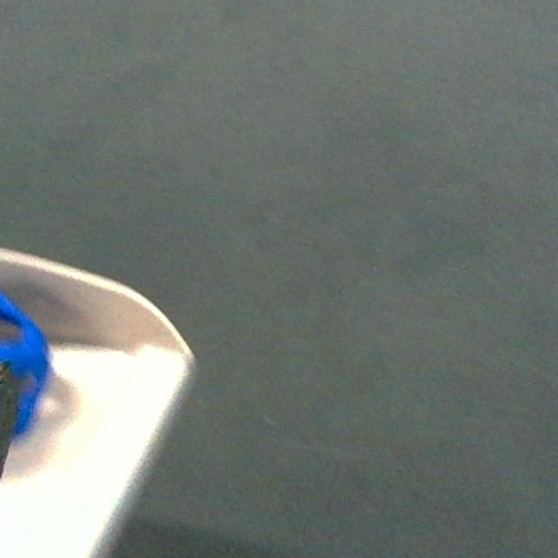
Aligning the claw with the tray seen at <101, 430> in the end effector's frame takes 58 mm left and 118 mm down.
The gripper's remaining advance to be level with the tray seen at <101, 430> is 104 mm.
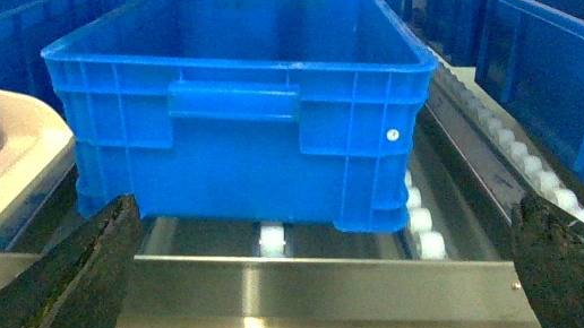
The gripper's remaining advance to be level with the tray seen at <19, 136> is 185 mm.
